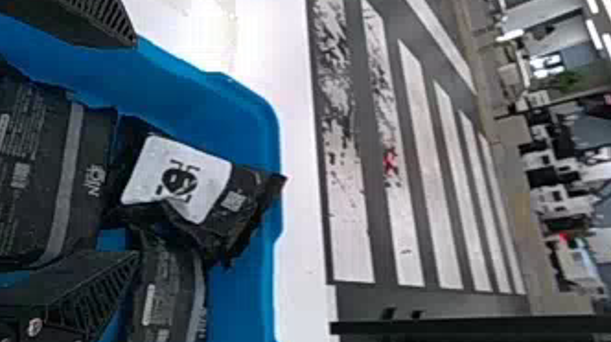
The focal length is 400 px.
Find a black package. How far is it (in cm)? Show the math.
Pixel: (30, 199)
Edges: (13, 268), (54, 87)
Span in the image = √((54 − 13)² + (268 − 87)²) = 186 px
Actual span ≈ 11.3 cm
Distance = focal length × actual span / span in the image = 400 × 11.3 / 186 = 24.3 cm
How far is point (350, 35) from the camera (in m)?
2.798
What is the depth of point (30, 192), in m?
0.231
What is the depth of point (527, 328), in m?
1.197
